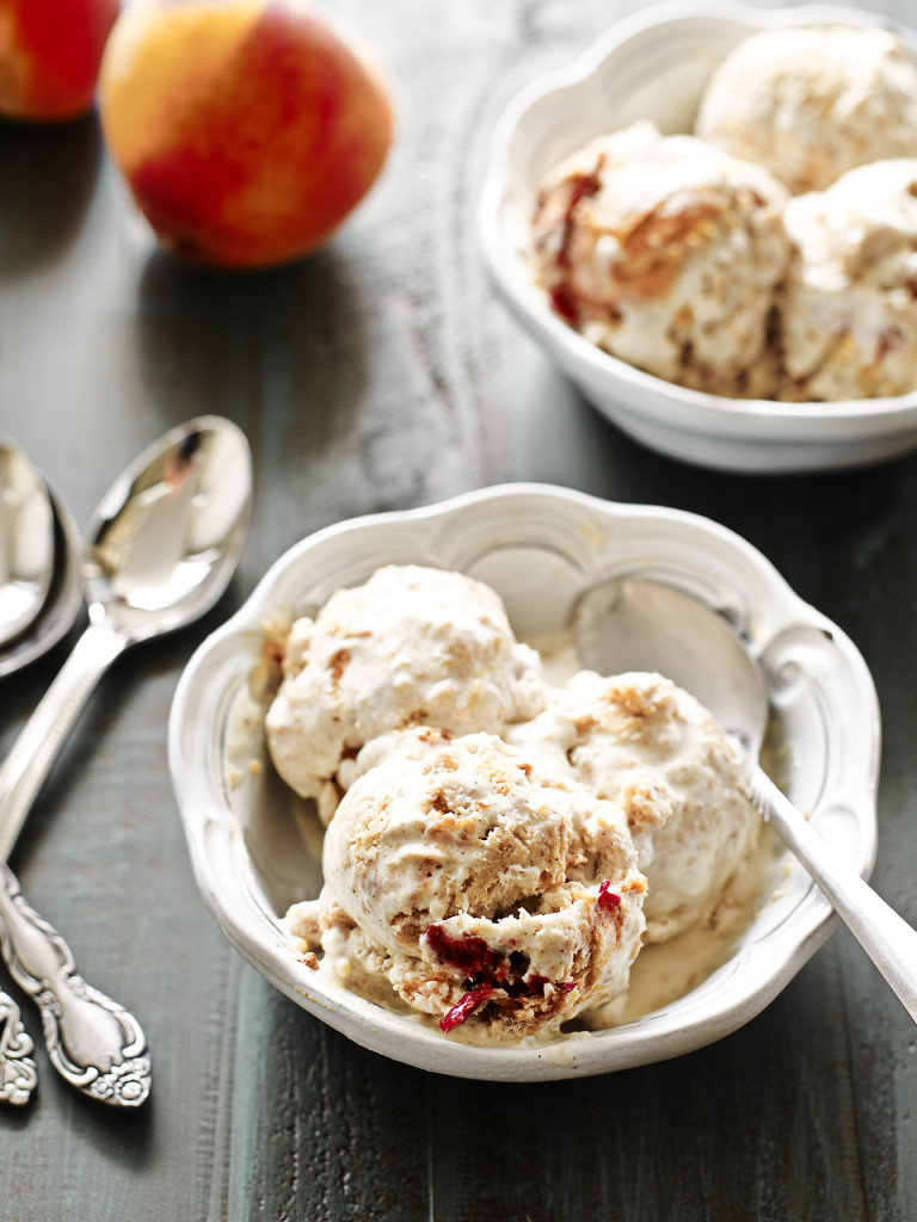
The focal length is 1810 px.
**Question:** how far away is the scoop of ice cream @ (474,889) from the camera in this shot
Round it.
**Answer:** Close to 33 cm.

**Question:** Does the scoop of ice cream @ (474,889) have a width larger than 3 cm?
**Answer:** Yes

